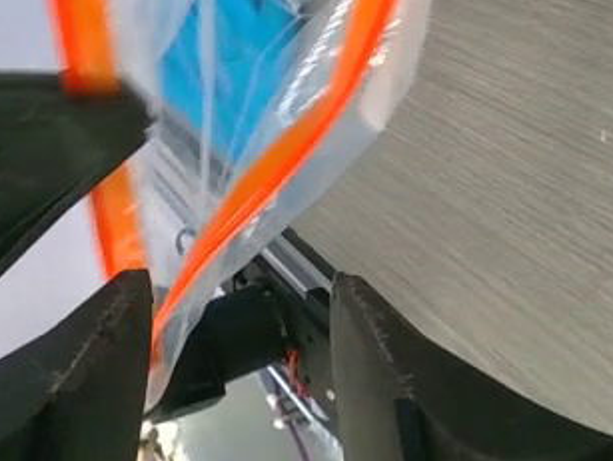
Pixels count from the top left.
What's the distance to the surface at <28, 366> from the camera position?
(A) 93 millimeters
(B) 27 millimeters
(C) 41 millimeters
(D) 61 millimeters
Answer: (A)
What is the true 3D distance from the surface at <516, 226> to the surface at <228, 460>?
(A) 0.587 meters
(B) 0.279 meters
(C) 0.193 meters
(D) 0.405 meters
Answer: (A)
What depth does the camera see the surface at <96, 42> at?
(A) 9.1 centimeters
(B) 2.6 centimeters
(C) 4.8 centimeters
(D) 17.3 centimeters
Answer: (D)
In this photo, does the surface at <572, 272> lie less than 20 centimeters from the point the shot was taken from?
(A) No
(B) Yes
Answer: (A)
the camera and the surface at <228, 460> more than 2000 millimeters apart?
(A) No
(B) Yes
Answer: (A)
